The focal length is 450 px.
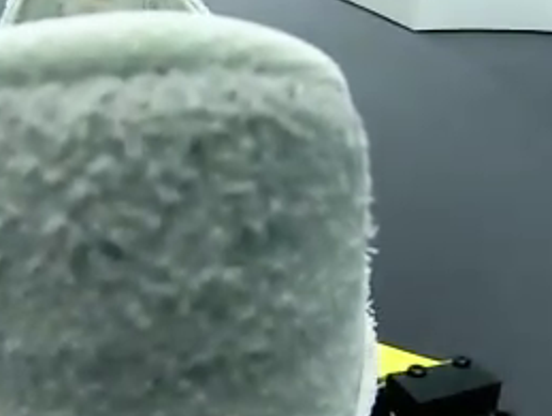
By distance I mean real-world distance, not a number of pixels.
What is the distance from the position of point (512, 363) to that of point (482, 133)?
0.180 m

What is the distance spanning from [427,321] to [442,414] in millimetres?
87

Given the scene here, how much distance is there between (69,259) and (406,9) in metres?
0.525

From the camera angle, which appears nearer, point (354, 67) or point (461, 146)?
point (461, 146)

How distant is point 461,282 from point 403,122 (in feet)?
0.463

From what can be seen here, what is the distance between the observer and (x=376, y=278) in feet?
0.571

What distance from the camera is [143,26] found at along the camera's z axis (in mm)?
43

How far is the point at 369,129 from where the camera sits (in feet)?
0.908

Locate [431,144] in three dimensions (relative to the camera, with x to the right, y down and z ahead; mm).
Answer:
(97, -37, 263)

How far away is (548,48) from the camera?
479 millimetres

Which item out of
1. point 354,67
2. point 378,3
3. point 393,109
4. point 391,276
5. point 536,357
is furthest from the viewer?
point 378,3

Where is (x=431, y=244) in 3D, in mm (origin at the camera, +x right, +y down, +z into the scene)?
(69, 16, 190)

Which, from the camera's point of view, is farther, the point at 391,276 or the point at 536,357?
the point at 391,276

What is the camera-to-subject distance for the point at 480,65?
39.4 cm

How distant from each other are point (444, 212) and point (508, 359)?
8.5 cm

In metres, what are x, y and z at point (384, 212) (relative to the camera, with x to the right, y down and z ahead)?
(0.052, 0.002, 0.208)

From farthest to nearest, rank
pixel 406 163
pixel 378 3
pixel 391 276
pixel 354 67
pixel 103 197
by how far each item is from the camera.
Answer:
pixel 378 3, pixel 354 67, pixel 406 163, pixel 391 276, pixel 103 197

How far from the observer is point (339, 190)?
0.173 feet

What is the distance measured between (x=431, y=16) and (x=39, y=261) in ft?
1.729

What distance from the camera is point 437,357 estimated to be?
0.470ft

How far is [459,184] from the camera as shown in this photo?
0.750 ft

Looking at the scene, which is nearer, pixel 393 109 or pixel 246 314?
pixel 246 314

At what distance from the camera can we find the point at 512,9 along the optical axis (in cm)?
50.1
